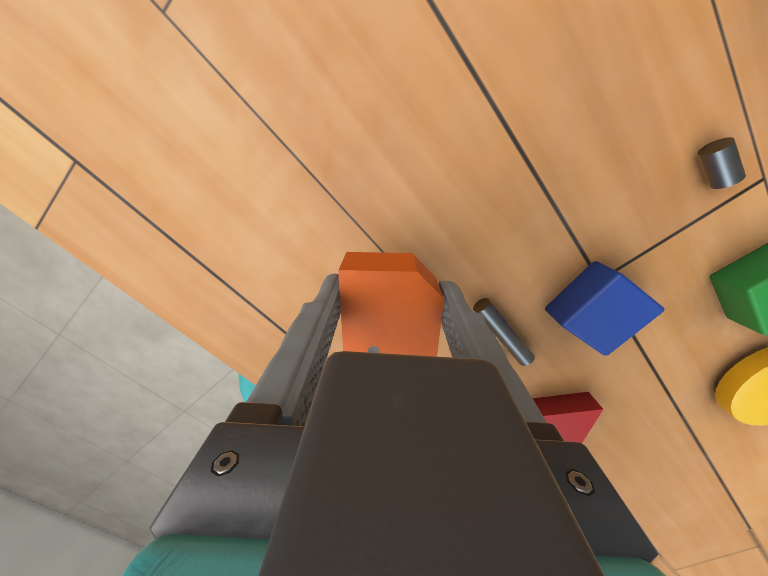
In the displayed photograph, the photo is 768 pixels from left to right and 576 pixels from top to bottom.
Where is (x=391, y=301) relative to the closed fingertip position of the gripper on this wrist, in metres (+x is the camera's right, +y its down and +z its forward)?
(0.000, 0.006, -0.021)

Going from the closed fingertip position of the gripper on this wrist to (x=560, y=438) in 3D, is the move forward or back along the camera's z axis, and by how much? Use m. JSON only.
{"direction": "back", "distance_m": 0.097}

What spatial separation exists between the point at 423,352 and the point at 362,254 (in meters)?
0.068

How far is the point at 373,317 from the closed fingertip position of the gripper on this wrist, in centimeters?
2.5

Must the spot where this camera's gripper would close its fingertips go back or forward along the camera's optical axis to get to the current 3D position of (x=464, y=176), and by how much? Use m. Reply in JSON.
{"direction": "forward", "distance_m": 0.030}

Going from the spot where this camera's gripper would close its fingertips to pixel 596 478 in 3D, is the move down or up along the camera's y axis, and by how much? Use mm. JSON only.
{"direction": "down", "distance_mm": 36}

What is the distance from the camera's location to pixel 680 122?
18.3cm

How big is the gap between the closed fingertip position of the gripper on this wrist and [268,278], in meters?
0.122

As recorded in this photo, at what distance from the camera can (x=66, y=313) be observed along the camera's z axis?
1.132 meters

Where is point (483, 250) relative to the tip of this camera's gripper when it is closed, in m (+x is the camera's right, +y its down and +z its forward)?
(0.075, -0.031, 0.053)

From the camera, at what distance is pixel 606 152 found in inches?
7.51

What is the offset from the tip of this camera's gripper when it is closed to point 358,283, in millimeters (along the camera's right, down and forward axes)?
(-18, -3, -26)

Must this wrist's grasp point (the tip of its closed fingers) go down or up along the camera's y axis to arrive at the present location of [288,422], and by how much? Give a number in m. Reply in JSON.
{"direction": "down", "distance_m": 0.035}

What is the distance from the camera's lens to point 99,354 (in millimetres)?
1220

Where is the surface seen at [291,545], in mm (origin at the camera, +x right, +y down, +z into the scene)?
(-8, 23, 25)

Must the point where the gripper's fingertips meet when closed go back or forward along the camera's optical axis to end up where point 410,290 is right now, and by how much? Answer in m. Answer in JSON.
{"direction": "back", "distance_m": 0.024}

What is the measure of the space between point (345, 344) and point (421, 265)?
0.064 m

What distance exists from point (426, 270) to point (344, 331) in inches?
2.33

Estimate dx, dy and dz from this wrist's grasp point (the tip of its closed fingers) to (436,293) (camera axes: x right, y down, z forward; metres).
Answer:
(0.023, 0.002, -0.024)

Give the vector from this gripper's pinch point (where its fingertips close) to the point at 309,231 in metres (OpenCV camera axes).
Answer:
(-0.063, -0.045, 0.048)
